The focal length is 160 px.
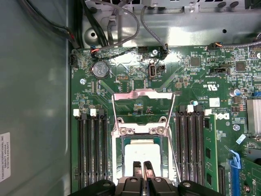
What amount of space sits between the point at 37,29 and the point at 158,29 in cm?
15.1

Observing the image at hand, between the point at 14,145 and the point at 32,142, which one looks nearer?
the point at 14,145

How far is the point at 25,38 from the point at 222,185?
25.8 centimetres

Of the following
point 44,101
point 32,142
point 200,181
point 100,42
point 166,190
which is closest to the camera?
point 166,190

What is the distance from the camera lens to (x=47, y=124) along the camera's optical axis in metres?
0.158

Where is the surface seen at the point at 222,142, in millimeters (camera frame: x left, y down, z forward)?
(-117, 53, 203)

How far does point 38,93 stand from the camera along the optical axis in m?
0.144

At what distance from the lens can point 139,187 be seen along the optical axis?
0.103 metres

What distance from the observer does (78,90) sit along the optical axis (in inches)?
8.26

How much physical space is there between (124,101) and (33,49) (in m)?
0.112

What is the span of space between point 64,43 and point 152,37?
116 millimetres

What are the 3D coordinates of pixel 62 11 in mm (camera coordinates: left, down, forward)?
(81, -107, 193)

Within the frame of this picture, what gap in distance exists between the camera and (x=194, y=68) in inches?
8.19

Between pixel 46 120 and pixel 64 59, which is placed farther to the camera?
pixel 64 59

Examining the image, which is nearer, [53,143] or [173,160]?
[53,143]

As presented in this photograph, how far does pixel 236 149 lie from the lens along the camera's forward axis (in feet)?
0.662

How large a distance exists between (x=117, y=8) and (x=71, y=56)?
82mm

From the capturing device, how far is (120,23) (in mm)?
227

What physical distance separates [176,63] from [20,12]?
16.9cm

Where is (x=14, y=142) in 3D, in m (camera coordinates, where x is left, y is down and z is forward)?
(0.082, 0.029, 0.112)

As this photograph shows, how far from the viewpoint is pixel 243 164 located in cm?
18.3

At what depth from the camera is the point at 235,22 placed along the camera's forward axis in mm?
223

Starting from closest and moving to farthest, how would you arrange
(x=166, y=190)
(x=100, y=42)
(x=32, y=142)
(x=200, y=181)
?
(x=166, y=190) < (x=32, y=142) < (x=200, y=181) < (x=100, y=42)
